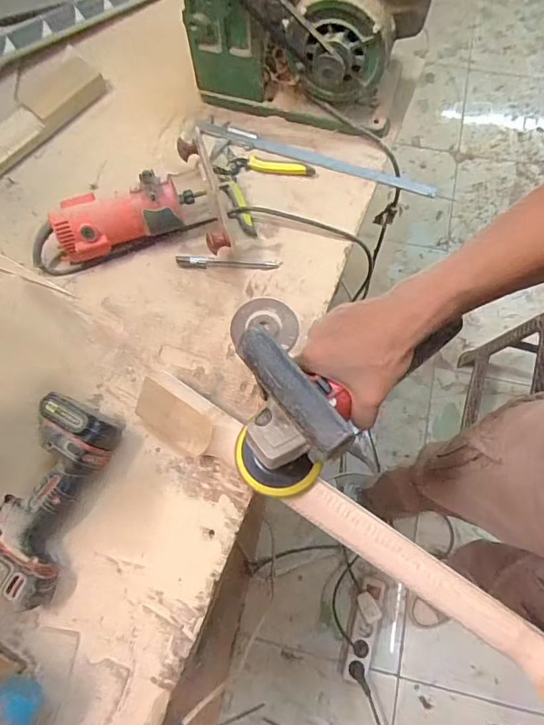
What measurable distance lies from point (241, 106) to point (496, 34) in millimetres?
1509

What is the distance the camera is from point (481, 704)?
1.039 meters

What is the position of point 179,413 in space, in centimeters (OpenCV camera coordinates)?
(-10.8, 6.0, 51.7)

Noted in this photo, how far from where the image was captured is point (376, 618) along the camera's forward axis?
3.500ft

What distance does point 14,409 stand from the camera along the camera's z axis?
568 mm

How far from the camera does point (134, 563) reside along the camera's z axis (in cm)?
51.2

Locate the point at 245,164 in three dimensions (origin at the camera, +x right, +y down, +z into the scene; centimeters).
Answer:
(-4.0, -30.1, 67.7)

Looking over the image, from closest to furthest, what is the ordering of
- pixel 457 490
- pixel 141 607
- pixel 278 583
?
1. pixel 141 607
2. pixel 457 490
3. pixel 278 583

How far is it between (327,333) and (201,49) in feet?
1.656

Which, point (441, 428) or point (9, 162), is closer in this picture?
point (9, 162)

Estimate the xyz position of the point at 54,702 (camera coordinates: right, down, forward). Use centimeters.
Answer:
(-23.0, 36.0, 47.1)

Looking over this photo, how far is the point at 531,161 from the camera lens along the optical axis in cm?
149.3

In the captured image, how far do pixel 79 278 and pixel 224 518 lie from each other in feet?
1.266

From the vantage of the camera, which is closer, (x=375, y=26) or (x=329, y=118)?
(x=375, y=26)

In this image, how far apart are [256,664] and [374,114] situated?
3.859 ft

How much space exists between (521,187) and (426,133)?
1.224 feet

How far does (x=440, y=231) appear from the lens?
143.3cm

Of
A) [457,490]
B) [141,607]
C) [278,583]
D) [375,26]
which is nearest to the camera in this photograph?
[141,607]

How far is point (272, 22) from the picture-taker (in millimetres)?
563

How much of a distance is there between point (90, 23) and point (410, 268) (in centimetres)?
103.1

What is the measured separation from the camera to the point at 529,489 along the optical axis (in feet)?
1.674

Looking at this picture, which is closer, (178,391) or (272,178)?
(178,391)

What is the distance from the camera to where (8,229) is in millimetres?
654
